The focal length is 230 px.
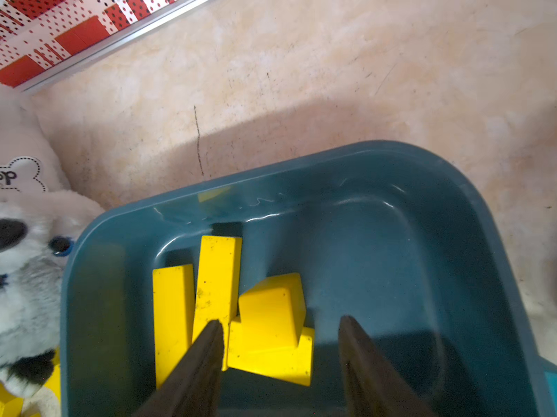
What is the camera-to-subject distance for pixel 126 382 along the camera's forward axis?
17.4 centimetres

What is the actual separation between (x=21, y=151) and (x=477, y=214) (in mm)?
327

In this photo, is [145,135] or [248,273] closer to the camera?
[248,273]

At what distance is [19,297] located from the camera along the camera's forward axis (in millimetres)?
146

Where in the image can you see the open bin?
(412, 188)

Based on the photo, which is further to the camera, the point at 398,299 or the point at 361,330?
the point at 398,299

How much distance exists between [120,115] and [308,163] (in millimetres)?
234

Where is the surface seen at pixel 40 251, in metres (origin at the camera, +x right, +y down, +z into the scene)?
(-0.159, 0.027, 0.156)

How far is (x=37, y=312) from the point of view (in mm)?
151

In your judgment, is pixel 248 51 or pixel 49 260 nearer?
pixel 49 260

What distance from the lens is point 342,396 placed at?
162mm

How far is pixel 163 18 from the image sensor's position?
0.260 metres

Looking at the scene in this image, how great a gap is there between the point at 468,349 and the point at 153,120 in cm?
29.8

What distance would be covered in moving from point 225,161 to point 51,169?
6.25 inches

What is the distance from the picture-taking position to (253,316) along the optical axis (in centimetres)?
12.7

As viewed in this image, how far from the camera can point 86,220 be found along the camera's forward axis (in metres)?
0.184

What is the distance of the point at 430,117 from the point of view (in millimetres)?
173

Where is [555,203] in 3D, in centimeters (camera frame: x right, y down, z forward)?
(17.8, -0.3, 14.9)
